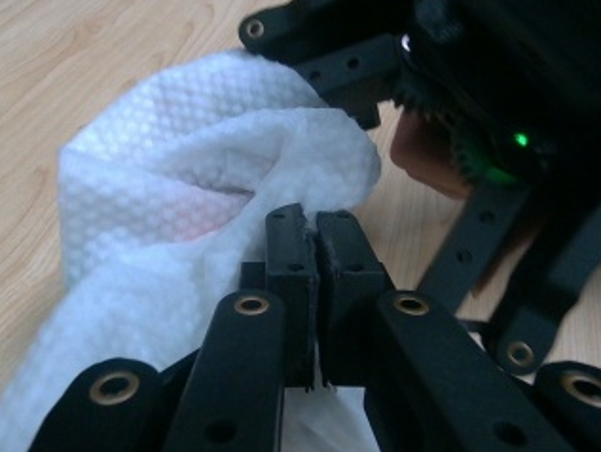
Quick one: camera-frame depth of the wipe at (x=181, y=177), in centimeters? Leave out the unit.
12.4
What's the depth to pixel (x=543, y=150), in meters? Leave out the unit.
0.090
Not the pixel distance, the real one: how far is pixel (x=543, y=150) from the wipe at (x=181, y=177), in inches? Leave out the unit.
3.7
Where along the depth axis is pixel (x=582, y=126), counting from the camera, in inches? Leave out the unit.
3.5
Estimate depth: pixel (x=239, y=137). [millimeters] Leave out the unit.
112
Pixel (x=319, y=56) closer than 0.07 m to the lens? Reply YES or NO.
NO
